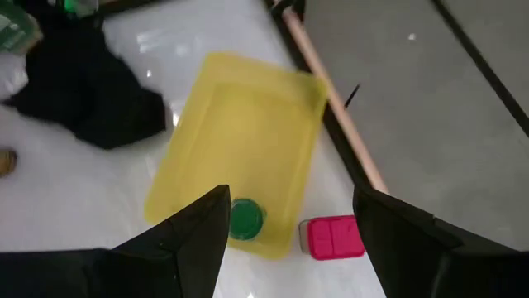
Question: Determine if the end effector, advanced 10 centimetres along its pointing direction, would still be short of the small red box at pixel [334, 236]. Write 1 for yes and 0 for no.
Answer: 1

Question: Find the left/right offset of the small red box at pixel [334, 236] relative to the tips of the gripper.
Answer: I'd say 0.064 metres right.

